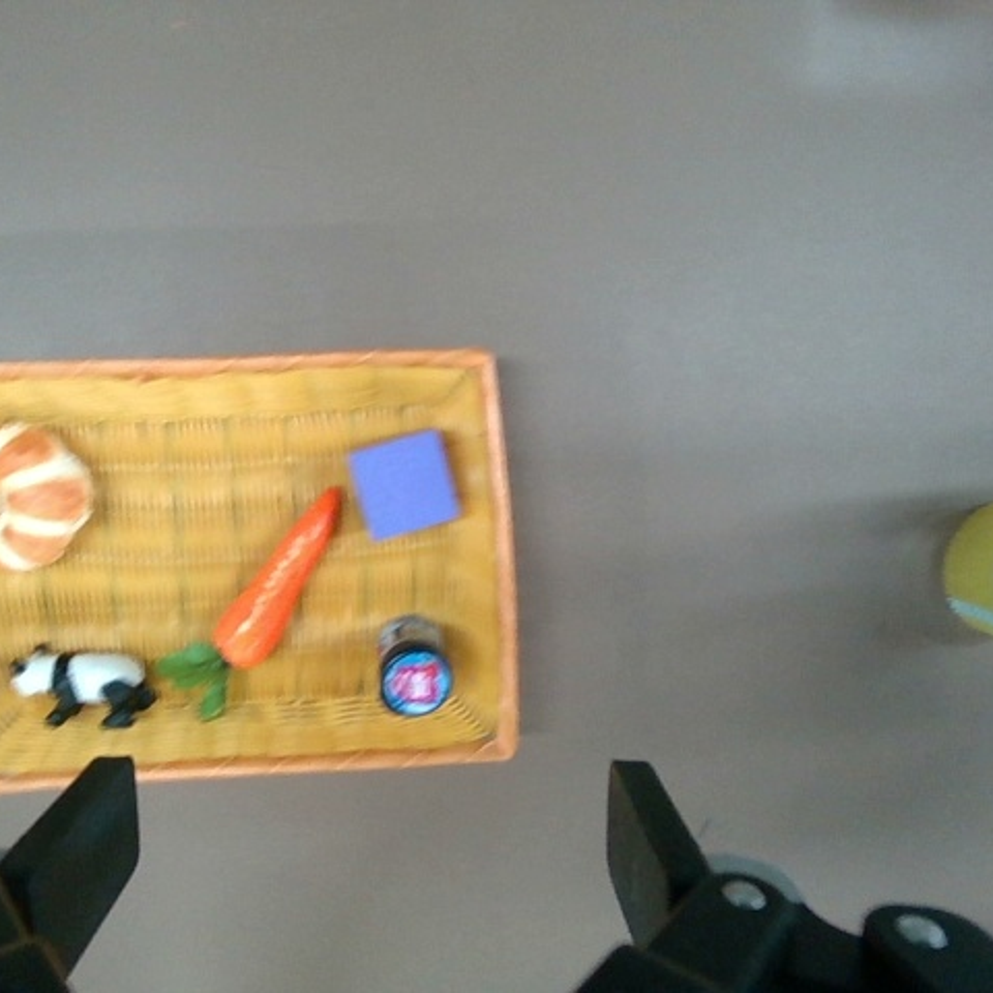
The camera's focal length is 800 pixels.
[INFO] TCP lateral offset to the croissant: 237 mm to the left.
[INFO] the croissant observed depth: 524 mm.
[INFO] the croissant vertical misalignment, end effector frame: 40 mm up.
